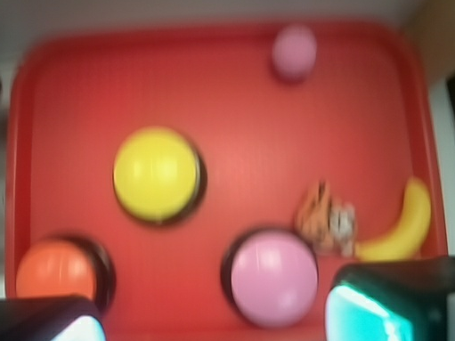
**Question:** i wonder if the pink button is wider than 20 centimeters
(yes/no)
**Answer:** No

**Question:** Depth of the ball from the viewer? No need to be exact. Answer in a sentence.
**Answer:** In camera coordinates, the ball has a depth of 27 centimeters.

